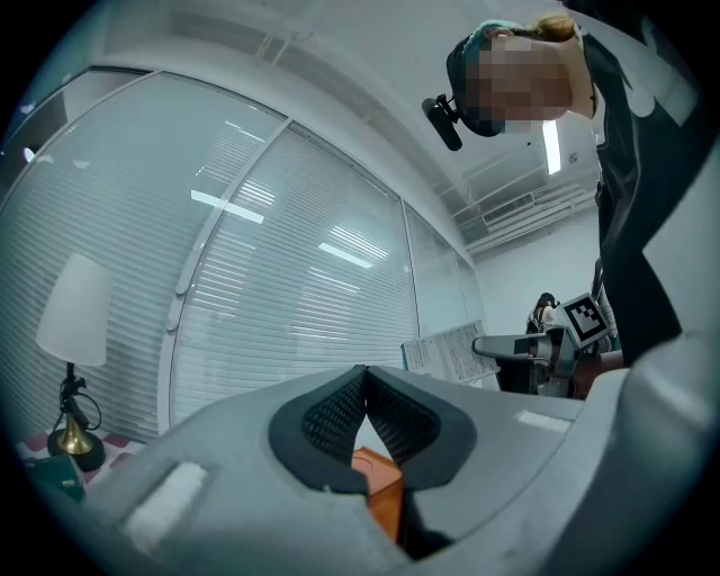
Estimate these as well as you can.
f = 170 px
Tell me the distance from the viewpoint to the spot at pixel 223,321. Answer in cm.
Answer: 40.3
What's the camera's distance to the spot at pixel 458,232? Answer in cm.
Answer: 285.8
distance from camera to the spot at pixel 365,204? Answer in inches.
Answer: 41.6
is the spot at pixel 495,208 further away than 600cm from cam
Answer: No
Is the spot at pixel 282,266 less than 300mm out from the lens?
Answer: No
